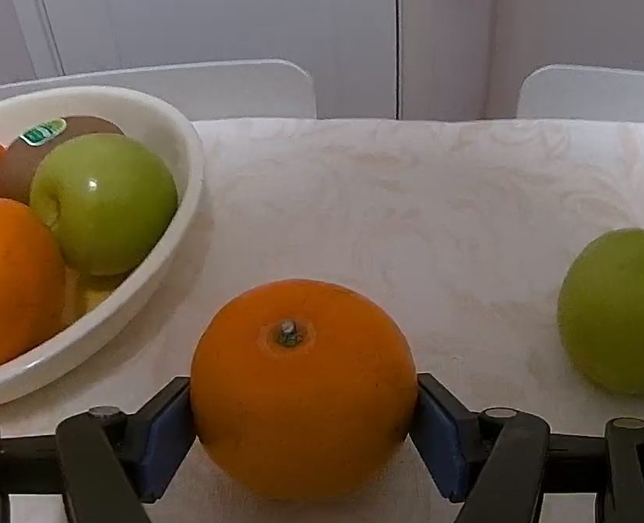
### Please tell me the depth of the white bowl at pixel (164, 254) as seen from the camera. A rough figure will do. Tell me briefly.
Somewhere near 7 in.

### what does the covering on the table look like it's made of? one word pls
Fabric

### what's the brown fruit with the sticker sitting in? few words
the white bowl

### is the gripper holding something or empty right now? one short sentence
The gripper is holding something.

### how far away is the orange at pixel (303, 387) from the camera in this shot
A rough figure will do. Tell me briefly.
About 5 in.

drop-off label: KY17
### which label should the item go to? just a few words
label KY17

